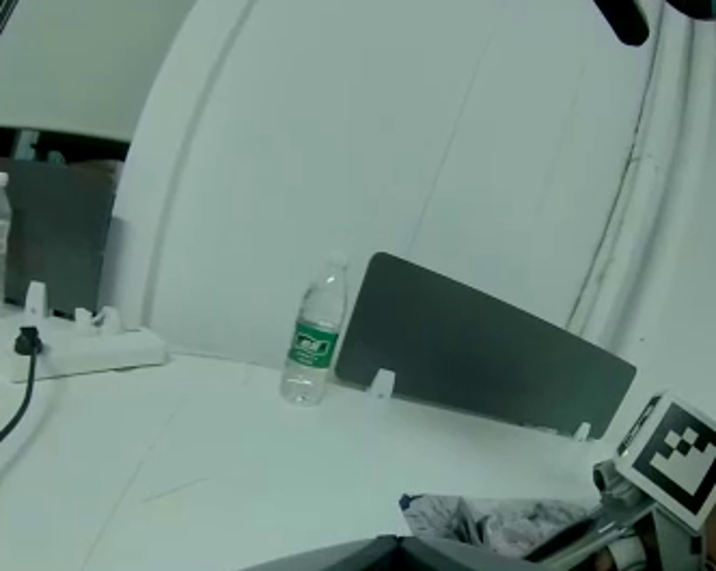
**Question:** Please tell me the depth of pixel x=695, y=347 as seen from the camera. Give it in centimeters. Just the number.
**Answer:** 68.5

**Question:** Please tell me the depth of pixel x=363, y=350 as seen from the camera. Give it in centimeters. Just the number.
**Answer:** 56.7

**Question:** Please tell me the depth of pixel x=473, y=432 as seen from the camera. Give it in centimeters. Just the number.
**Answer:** 54.8

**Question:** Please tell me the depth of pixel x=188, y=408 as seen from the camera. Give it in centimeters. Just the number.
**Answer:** 35.6

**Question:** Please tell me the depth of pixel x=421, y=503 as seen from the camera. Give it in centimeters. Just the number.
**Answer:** 29.1

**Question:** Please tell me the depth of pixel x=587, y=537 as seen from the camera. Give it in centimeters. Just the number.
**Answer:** 13.6

